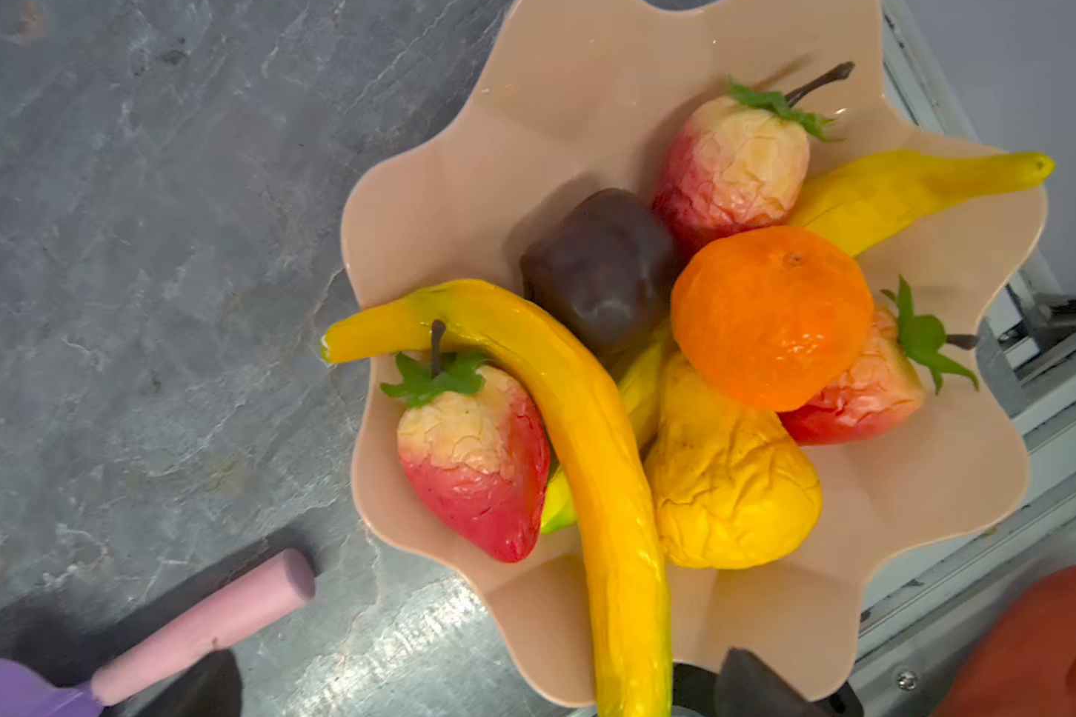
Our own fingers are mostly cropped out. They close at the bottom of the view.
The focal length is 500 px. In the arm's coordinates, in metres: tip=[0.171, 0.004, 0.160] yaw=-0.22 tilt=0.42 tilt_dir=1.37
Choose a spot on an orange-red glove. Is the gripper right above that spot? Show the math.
Orange-red glove: at (1051, 697)
Spot straight below the gripper: (477, 537)
Gap right in the image ≈ 0.267 m
Gap up in the image ≈ -0.083 m
Image right, in the arm's axes = (cos(yaw), sin(yaw)) = (cos(-0.22), sin(-0.22)) = (0.976, -0.218)
Image up, in the arm's axes = (-sin(yaw), cos(yaw)) = (0.218, 0.976)
Move = gap right * image right + gap up * image up = 0.267 * (0.976, -0.218) + (-0.083) * (0.218, 0.976) = (0.242, -0.139) m
New position = tip + move = (0.171, 0.004) + (0.242, -0.139) = (0.413, -0.135) m
Length of the move = sqrt(0.242^2 + (-0.139)^2) = 0.279 m
Lined up (within 0.02 m)? 0.279 >= 0.02, so no
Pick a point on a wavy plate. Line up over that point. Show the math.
Wavy plate: at (529, 120)
Spot straight below the gripper: (477, 537)
Gap right in the image ≈ 0.019 m
Gap up in the image ≈ 0.149 m
Image right, in the arm's axes = (cos(yaw), sin(yaw)) = (cos(-0.22), sin(-0.22)) = (0.976, -0.218)
Image up, in the arm's axes = (-sin(yaw), cos(yaw)) = (0.218, 0.976)
Move = gap right * image right + gap up * image up = 0.019 * (0.976, -0.218) + 0.149 * (0.218, 0.976) = (0.051, 0.141) m
New position = tip + move = (0.171, 0.004) + (0.051, 0.141) = (0.222, 0.145) m
Length of the move = sqrt(0.051^2 + 0.141^2) = 0.150 m
Lined up before moving (within 0.02 m)? 0.150 >= 0.02, so no
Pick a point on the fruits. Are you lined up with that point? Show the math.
Fruits: at (767, 318)
Spot straight below the gripper: (477, 537)
Gap right in the image ≈ 0.090 m
Gap up in the image ≈ 0.072 m
Image right, in the arm's axes = (cos(yaw), sin(yaw)) = (cos(-0.22), sin(-0.22)) = (0.976, -0.218)
Image up, in the arm's axes = (-sin(yaw), cos(yaw)) = (0.218, 0.976)
Move = gap right * image right + gap up * image up = 0.090 * (0.976, -0.218) + 0.072 * (0.218, 0.976) = (0.104, 0.051) m
New position = tip + move = (0.171, 0.004) + (0.104, 0.051) = (0.275, 0.055) m
Length of the move = sqrt(0.104^2 + 0.051^2) = 0.116 m
Lined up (within 0.02 m)? 0.116 >= 0.02, so no
